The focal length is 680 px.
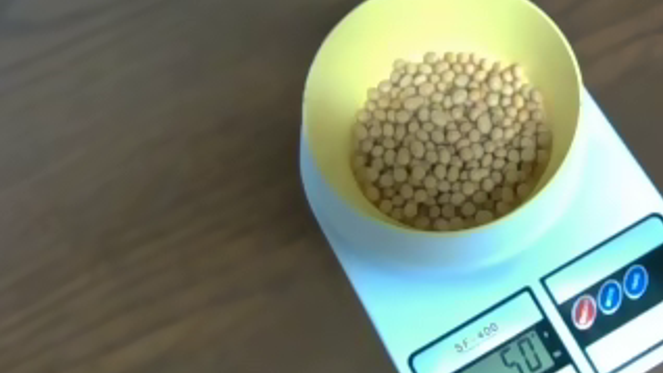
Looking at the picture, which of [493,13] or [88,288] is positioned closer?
[493,13]

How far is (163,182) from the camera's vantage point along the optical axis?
404 mm

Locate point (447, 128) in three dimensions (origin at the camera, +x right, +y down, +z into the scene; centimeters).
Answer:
(5.5, -2.8, 31.9)

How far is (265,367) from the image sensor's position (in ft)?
1.156

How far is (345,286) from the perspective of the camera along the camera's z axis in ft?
1.167

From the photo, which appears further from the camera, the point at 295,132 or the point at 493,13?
the point at 295,132

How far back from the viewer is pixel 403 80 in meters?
0.336

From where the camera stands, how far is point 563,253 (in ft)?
1.021

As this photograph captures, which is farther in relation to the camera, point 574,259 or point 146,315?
point 146,315

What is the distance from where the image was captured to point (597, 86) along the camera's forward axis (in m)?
0.358

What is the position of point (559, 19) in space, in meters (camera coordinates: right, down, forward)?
(0.131, -0.096, 0.377)

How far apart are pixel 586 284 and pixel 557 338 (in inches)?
1.16

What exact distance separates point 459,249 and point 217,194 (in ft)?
0.524

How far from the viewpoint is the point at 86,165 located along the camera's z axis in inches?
16.54

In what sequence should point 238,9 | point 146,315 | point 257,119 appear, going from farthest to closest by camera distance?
point 238,9 > point 257,119 > point 146,315

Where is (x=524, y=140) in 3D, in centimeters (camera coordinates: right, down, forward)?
(8.9, -2.2, 30.6)

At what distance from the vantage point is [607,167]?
12.56 inches

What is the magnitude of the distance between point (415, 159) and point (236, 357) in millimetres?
139

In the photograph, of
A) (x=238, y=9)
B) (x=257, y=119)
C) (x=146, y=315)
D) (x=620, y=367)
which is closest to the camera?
(x=620, y=367)

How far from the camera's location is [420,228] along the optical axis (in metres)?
0.303

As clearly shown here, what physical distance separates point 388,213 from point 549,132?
8.3cm

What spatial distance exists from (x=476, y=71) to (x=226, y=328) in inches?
7.22

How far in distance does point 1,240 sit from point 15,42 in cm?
12.8
